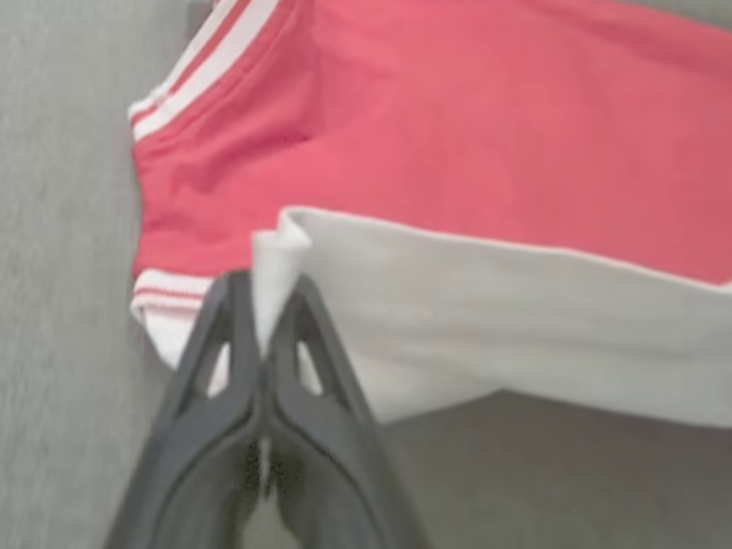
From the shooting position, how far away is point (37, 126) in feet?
0.780

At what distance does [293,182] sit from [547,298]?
0.358 ft

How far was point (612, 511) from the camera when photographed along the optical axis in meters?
0.193

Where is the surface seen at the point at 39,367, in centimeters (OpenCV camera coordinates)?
(-7.6, 2.2, 17.5)

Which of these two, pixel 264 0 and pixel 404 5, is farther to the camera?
pixel 404 5

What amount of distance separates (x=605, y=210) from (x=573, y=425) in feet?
0.262

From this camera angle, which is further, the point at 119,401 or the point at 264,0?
the point at 264,0

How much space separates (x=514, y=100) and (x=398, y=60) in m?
0.045

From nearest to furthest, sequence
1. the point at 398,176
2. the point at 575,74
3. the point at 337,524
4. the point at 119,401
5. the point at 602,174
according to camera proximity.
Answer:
the point at 337,524 < the point at 119,401 < the point at 398,176 < the point at 602,174 < the point at 575,74

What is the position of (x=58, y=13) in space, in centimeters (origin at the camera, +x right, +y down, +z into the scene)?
(-12.2, -10.5, 29.6)

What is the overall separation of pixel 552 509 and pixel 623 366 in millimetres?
53

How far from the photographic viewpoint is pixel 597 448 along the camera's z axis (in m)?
0.204

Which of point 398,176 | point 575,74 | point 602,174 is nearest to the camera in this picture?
point 398,176

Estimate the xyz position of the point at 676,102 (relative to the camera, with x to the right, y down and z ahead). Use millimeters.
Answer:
(121, -68, 323)

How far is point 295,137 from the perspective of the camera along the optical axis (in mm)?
251

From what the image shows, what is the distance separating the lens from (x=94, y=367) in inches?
7.06

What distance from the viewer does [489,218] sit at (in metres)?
0.238

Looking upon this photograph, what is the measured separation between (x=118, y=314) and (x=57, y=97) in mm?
101

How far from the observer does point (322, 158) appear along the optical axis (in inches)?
9.46

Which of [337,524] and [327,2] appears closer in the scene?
[337,524]

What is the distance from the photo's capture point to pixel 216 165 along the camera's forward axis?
228mm

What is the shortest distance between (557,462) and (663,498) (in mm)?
26

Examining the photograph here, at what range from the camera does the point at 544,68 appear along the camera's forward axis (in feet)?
1.043
